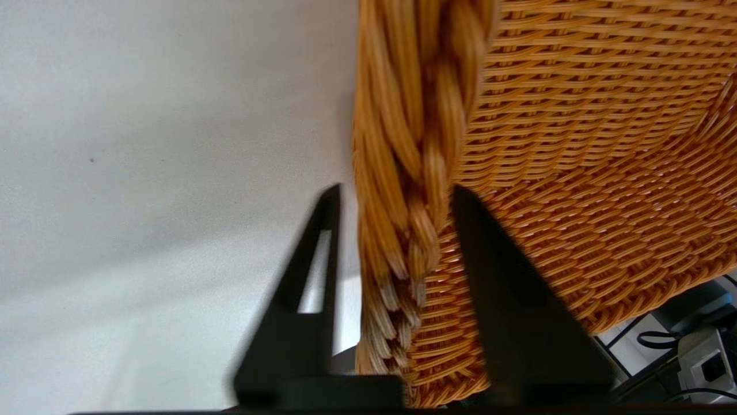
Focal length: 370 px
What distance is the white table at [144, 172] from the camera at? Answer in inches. 5.2
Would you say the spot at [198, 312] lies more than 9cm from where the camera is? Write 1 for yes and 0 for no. 1
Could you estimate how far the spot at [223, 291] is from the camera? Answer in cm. 19.5
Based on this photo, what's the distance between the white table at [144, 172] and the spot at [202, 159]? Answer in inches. 0.8
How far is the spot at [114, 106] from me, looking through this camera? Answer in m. 0.115
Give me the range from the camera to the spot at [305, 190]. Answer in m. 0.170
